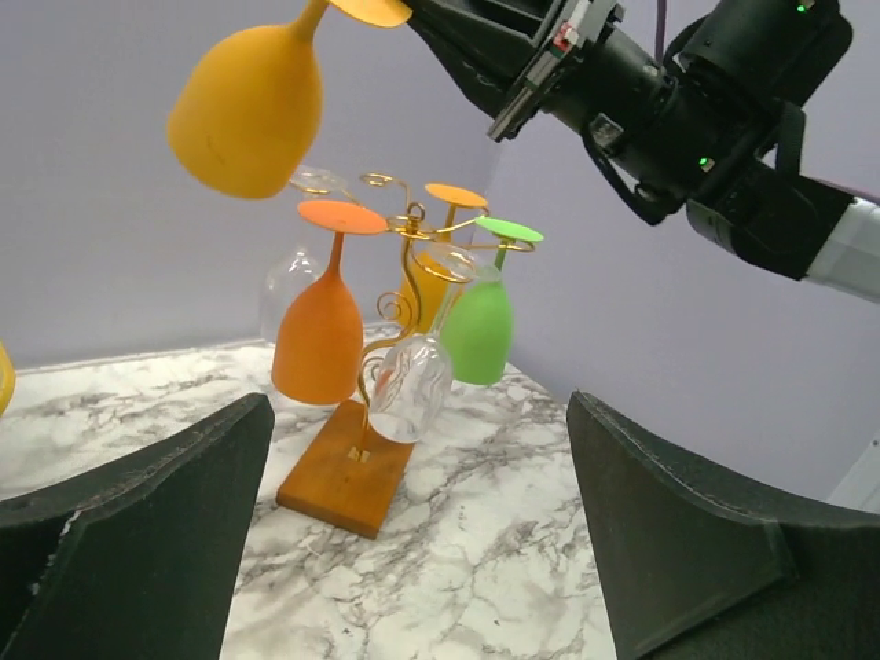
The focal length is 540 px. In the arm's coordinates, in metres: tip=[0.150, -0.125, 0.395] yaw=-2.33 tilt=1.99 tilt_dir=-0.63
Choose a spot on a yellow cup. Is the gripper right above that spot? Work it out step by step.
Yellow cup: pixel (7, 371)
Spot straight below the gripper: below the picture
Error right in the picture: about -0.223 m
Error up in the picture: about 0.151 m
Picture right, in the arm's axes = (cos(yaw), sin(yaw)) = (cos(-2.33), sin(-2.33)) = (-0.688, -0.725)
Picture up, in the arm's axes = (-sin(yaw), cos(yaw)) = (0.725, -0.688)
Move = error right * picture right + error up * picture up = -0.223 * (-0.688, -0.725) + 0.151 * (0.725, -0.688) = (0.263, 0.058) m
Goal = tip + move = (0.150, -0.125) + (0.263, 0.058) = (0.413, -0.067) m
Length of the move = sqrt(0.263^2 + 0.058^2) = 0.269 m
Lined up (within 0.02 m)? 0.269 >= 0.02, so no
